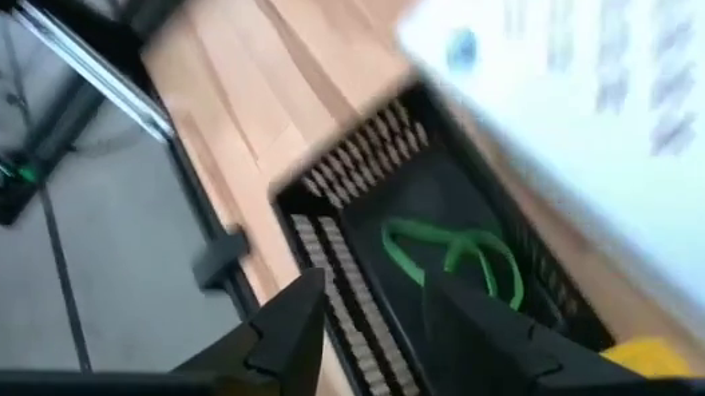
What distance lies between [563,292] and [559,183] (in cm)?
9.9

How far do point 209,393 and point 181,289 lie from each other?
1694mm

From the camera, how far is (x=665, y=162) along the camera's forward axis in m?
0.098

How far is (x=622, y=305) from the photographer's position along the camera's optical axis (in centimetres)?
21.2

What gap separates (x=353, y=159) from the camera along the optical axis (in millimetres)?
262

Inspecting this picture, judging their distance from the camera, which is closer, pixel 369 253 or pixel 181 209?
pixel 369 253

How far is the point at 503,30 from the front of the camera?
0.123 metres

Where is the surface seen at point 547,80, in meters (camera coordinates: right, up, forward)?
(0.050, 0.030, 0.114)

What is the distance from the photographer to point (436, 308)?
0.307ft

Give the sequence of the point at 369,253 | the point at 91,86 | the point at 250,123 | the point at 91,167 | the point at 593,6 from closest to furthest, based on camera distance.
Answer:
the point at 593,6 < the point at 369,253 < the point at 250,123 < the point at 91,86 < the point at 91,167

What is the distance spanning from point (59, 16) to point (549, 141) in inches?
17.44

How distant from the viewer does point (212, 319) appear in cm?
147.7

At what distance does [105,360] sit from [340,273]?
187.1 centimetres

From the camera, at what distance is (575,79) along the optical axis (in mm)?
111

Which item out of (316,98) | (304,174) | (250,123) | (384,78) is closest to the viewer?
(304,174)

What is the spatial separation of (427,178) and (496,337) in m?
0.206

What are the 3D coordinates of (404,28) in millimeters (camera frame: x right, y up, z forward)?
(16, 53, 140)

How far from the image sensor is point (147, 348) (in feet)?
5.252

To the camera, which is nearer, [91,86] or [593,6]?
[593,6]

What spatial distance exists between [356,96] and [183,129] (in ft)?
0.596

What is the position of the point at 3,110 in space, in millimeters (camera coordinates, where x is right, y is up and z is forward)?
(-2078, 522, 2493)

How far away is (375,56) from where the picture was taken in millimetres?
310

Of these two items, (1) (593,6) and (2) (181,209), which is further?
(2) (181,209)
